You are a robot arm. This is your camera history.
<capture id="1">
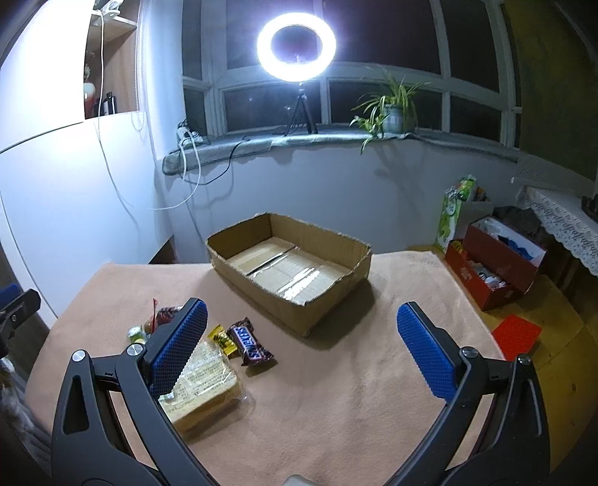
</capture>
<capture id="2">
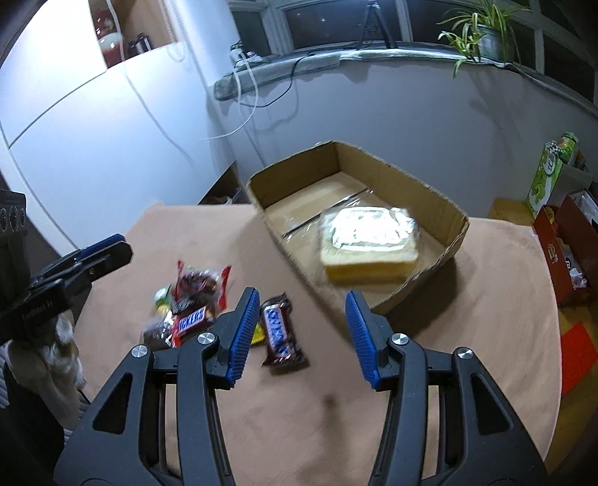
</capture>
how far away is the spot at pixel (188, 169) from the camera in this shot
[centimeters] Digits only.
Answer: 63.3
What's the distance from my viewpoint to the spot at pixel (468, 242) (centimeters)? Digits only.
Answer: 24.0
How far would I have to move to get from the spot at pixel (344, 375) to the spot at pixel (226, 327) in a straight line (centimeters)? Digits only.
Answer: 15.5
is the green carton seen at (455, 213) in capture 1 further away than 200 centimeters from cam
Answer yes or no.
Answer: No
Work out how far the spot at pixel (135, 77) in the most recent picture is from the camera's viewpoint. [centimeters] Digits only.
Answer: 37.6
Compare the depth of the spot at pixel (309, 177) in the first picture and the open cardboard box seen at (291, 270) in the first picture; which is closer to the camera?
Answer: open cardboard box seen at (291, 270) in the first picture
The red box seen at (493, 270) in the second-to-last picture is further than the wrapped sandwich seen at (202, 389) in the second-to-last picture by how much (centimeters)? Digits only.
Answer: 37.7
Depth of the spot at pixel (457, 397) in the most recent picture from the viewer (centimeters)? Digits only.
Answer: 4.6
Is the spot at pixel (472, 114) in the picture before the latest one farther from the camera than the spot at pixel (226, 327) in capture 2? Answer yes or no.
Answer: Yes
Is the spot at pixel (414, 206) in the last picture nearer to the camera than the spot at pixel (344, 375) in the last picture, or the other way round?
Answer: spot at pixel (344, 375) in the last picture
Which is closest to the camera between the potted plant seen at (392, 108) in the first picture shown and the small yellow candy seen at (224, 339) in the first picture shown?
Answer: small yellow candy
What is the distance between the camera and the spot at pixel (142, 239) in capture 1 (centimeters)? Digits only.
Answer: 65.6
